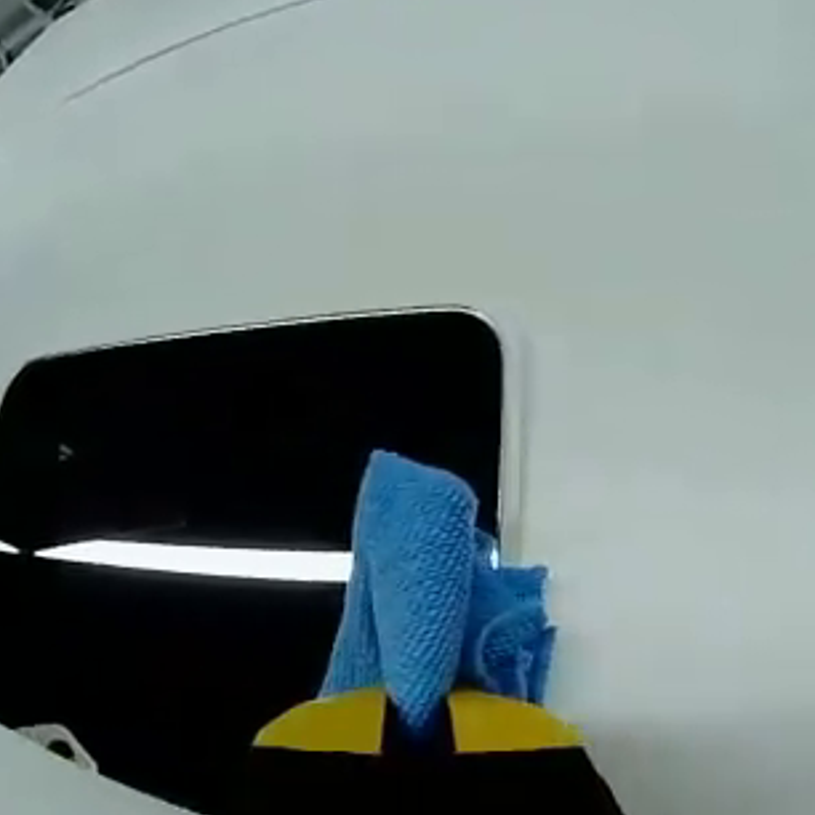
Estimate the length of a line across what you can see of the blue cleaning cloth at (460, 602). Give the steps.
True size ≈ 4.2 cm
Endpoints: (350, 582), (544, 618)
Size in pixels = √((544 − 350)² + (618 − 582)²) = 197 px
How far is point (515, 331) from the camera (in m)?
0.161
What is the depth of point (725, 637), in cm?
11.4
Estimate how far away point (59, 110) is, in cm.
36.2
